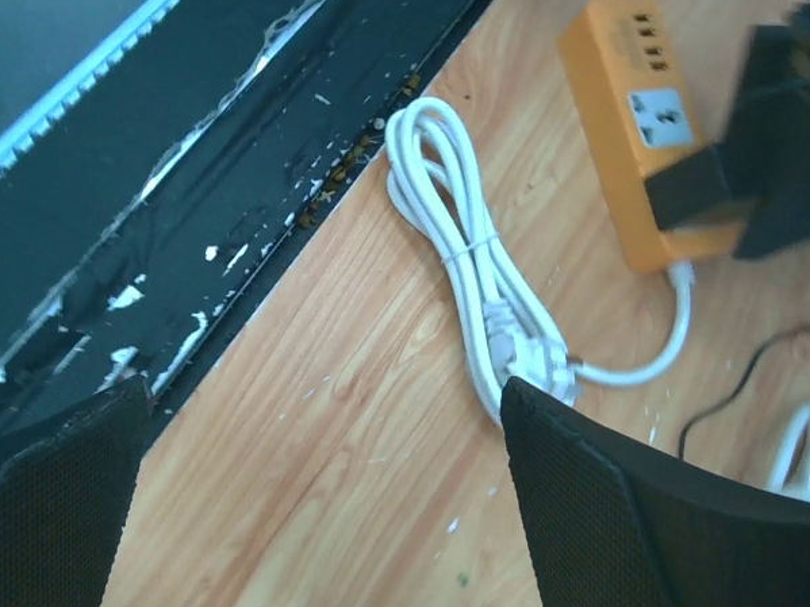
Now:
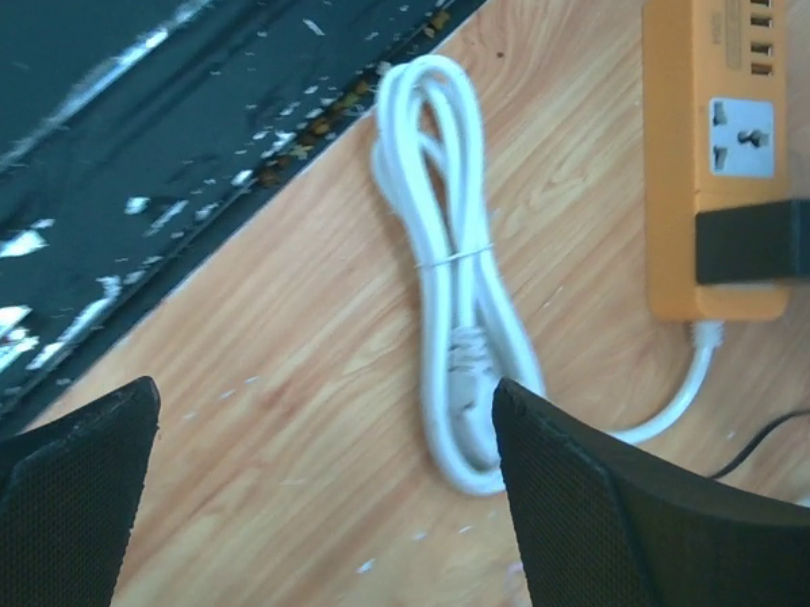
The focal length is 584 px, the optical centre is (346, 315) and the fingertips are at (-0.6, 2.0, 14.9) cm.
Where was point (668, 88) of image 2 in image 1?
[594, 94]
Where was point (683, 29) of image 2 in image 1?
[593, 50]
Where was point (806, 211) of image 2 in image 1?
[721, 150]
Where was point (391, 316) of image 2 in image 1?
[429, 308]
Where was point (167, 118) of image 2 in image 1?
[223, 183]
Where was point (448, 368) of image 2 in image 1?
[486, 336]
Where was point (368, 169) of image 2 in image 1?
[387, 196]
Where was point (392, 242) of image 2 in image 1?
[417, 251]
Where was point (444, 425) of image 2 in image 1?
[493, 383]
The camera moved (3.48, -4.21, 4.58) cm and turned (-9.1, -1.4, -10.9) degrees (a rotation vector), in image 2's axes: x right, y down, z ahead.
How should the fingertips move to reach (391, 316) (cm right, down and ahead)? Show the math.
Match in image 1: (429, 308)
Lens distortion: small
Without the rotation = (429, 308) rotated by (9.1, 1.4, 10.9) degrees = (453, 232)
Disparity in y = 232 - 316 = -84 px
Pixels from centre = 232 - 315 = -83 px
Depth = (focal length · move down - pixels from centre · move ahead) / disparity = (584 · (-4.21) - (-83) · 4.58) / (-84) = (-2458.64 - (-380.14)) / (-84) = -2078.5 / (-84) = 24.7 cm
Right of the camera = (x - centre x) · depth / focal length = (391 - 346) · 24.7 / 584 = 1.9 cm
Down from the camera = (y - centre y) · depth / focal length = (316 - 315) · 24.7 / 584 = 0.0 cm
Offset = (right, down, depth) - fingertips = (1.9, 0.0, 24.7) - (-0.6, 2.0, 14.9) = (2.5, -2.0, 9.8) cm
Would the fingertips close on that exact spot? no
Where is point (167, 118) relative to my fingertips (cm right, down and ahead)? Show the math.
Match in image 1: (223, 183)
Lens distortion: small
Without the rotation = (223, 183) rotated by (9.1, 1.4, 10.9) degrees = (269, 61)
Disparity in x = 269 - 167 = 102 px
Pixels from centre = 269 - 346 = -77 px
Depth = (focal length · move right - pixels from centre · move ahead) / disparity = (584 · 3.48 - (-77) · 4.58) / 102 = (2032.32 - (-352.66)) / 102 = 2384.98 / 102 = 23.4 cm
Right of the camera = (x - centre x) · depth / focal length = (167 - 346) · 23.4 / 584 = -7.2 cm
Down from the camera = (y - centre y) · depth / focal length = (118 - 315) · 23.4 / 584 = -7.9 cm
Offset = (right, down, depth) - fingertips = (-7.2, -7.9, 23.4) - (-0.6, 2.0, 14.9) = (-6.6, -9.9, 8.5) cm
Would the fingertips close on that exact spot? no
